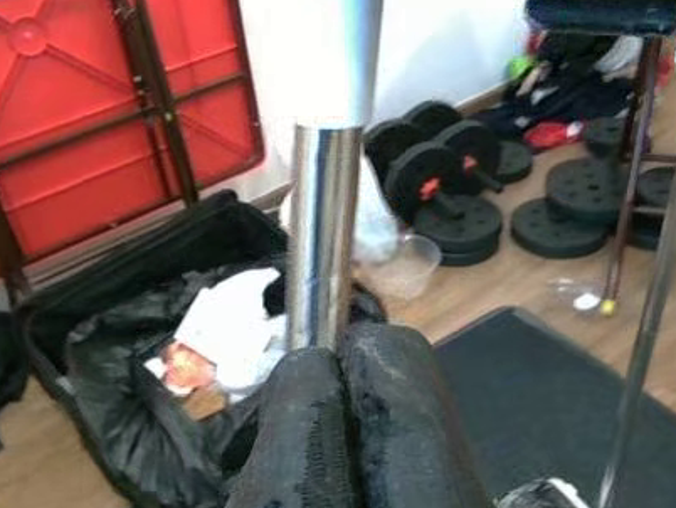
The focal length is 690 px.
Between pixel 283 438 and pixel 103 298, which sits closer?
pixel 283 438

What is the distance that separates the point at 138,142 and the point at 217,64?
21.7cm

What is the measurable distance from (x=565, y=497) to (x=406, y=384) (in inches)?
35.68

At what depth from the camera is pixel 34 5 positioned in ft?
3.50

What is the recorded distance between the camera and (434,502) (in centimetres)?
6.7

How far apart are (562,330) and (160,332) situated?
703 millimetres

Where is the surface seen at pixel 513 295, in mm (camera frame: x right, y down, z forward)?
(337, 79, 1322)

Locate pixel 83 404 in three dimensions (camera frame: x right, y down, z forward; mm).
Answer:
(-335, 198, 879)

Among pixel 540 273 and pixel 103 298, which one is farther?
pixel 540 273

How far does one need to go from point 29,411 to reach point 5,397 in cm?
5.0

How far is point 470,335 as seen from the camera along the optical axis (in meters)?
1.23

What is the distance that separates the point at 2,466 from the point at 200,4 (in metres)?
0.88

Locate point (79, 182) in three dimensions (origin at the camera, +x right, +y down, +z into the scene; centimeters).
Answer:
(-47.3, -13.1, 122.5)

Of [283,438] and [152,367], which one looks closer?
[283,438]

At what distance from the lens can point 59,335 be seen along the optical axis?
39.17 inches

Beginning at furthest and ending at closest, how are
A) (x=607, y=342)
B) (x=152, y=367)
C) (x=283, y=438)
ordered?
(x=607, y=342), (x=152, y=367), (x=283, y=438)

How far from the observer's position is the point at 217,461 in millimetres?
883

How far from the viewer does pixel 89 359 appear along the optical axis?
97.7cm

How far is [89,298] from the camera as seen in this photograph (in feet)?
3.36

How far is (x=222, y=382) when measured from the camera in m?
0.99

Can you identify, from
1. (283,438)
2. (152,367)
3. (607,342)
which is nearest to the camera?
(283,438)

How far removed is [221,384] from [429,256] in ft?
1.84

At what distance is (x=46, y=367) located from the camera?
3.052 feet
